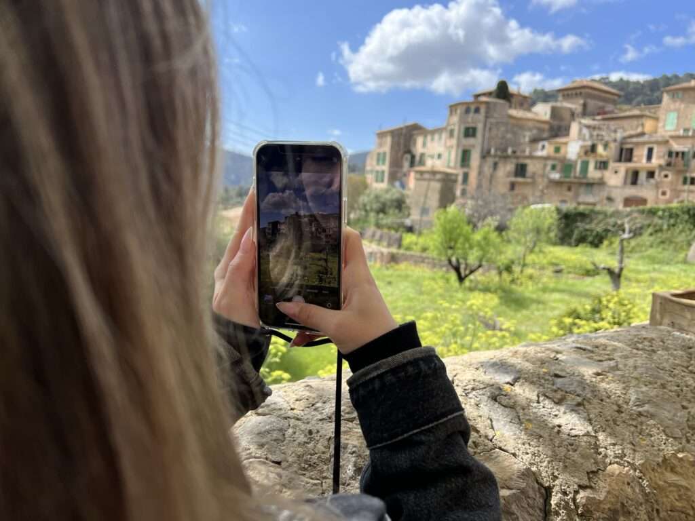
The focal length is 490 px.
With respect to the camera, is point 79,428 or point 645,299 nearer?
point 79,428

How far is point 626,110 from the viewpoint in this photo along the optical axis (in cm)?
3388

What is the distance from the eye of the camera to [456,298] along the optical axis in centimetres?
1216

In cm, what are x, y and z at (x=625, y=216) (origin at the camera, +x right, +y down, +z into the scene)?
(1166, -187, 2050)

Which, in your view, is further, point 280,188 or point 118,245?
point 280,188

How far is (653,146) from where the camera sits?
2480 centimetres

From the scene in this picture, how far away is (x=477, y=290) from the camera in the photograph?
530 inches

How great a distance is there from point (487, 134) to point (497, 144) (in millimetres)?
845

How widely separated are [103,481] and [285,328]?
534 mm

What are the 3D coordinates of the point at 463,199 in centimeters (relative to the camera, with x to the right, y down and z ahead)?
(666, -349, 2809)

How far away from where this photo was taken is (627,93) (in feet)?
155

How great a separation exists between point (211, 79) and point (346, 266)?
47 centimetres

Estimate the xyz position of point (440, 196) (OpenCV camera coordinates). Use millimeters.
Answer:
(5100, -3531, 26891)

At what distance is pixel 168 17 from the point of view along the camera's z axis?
15.8 inches

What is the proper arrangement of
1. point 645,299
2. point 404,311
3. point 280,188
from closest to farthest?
1. point 280,188
2. point 645,299
3. point 404,311

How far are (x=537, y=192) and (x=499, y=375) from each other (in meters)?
27.5

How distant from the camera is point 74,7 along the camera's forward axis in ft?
1.16

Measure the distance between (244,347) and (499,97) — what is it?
34.9 meters

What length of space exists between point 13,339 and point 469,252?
14.8m

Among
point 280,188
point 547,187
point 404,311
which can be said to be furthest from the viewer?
point 547,187

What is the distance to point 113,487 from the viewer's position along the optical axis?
0.38 m

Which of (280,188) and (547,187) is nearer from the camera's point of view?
(280,188)

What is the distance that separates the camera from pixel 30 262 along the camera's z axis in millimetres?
359
